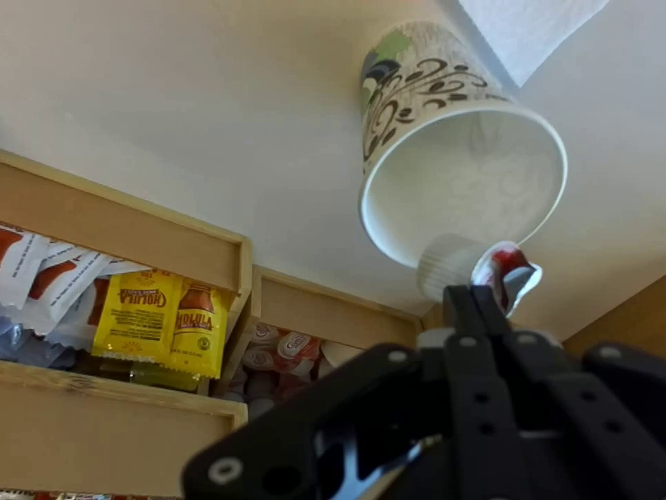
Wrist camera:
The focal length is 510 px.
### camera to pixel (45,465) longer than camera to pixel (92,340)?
no

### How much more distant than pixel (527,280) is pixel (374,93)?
2.9 inches

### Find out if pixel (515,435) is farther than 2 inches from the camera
yes

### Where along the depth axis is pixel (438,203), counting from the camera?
10.4 inches

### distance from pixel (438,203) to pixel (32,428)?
8.4 inches

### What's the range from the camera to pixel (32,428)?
9.1 inches

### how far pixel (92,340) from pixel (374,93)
8.3 inches

